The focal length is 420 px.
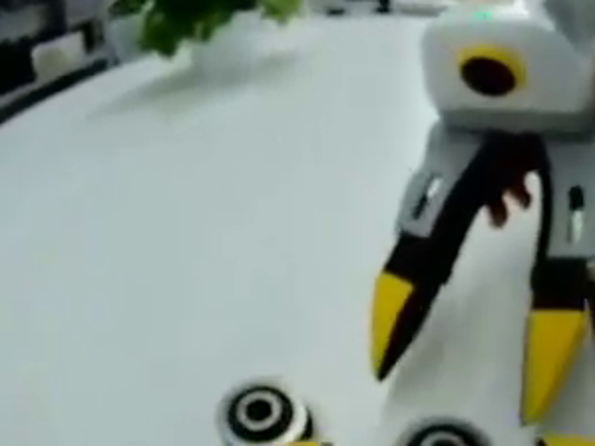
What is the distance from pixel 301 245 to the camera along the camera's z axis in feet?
1.006

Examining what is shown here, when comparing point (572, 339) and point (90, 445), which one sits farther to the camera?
point (90, 445)

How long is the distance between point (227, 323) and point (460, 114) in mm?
175

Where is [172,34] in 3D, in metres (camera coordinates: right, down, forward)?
(-0.254, -0.341, 0.717)

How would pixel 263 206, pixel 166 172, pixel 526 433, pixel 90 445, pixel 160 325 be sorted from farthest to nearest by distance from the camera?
1. pixel 166 172
2. pixel 263 206
3. pixel 160 325
4. pixel 90 445
5. pixel 526 433

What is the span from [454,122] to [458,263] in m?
0.115

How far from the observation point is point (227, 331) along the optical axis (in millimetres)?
245

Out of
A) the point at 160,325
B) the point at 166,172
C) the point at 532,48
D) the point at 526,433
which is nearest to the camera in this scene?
the point at 532,48

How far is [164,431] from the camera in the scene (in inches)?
7.55

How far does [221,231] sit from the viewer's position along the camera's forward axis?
33.6 centimetres

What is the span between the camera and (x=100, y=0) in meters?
2.299

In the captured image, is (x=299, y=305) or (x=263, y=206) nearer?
(x=299, y=305)

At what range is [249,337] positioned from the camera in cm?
23.9

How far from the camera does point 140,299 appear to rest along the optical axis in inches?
10.94

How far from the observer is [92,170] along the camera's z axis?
48.6cm

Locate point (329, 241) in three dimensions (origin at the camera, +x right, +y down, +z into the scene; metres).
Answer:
(0.023, 0.014, 0.306)

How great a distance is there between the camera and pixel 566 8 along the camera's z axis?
12.5 cm

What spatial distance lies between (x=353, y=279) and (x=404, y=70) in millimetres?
574

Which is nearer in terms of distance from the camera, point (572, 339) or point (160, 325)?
point (572, 339)

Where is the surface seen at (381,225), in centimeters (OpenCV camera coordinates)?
(6.3, 0.2, 31.6)

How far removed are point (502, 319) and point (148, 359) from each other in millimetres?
212

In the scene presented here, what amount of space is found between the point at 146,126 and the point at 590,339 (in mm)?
603

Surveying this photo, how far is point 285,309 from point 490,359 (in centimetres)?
12.3
